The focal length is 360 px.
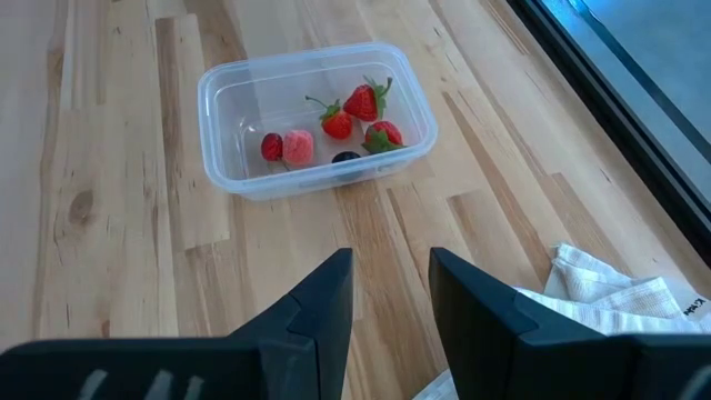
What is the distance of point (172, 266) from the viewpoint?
0.872 feet

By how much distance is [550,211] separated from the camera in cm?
31.2

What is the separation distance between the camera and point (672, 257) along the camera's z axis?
0.986 ft

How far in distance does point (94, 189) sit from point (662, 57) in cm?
171.0

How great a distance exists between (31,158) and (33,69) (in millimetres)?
107

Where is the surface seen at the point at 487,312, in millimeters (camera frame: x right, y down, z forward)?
(24, 20, 67)

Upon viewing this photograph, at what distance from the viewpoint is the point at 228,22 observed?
1.284 ft

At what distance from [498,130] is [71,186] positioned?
0.378 meters

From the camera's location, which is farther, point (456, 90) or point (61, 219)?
point (456, 90)

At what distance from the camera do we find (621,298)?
0.835ft

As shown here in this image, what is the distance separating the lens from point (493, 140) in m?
0.344

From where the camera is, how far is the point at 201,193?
0.967 feet

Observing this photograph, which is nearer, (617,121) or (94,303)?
(94,303)

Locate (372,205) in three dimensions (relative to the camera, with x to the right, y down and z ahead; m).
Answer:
(0.012, 0.001, 0.302)

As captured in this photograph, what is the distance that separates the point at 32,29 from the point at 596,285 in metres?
0.570

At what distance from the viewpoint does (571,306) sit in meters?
0.246

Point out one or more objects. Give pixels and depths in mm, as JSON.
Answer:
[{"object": "tub", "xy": [317, 117], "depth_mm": 341}, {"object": "crumpled white cloth", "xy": [607, 295], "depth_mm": 260}]

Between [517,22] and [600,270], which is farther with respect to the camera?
[517,22]
